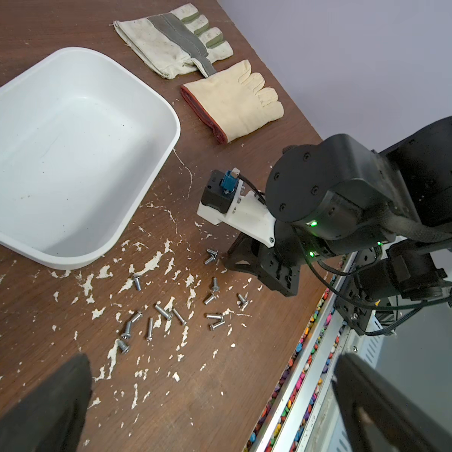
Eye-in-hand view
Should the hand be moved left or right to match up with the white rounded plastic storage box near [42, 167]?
left
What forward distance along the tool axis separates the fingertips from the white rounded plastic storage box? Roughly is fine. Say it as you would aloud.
twenty-three centimetres
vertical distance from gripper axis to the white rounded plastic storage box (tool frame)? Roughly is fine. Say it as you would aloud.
up: one centimetre
